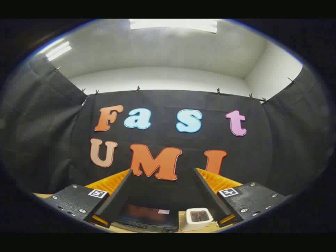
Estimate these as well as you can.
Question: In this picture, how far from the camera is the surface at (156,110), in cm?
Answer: 92

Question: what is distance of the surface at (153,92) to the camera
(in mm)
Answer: 999

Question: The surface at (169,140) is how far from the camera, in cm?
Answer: 81

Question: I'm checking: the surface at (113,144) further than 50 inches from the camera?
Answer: nope

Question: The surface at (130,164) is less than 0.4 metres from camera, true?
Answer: nope

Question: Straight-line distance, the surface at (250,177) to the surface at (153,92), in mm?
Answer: 1212

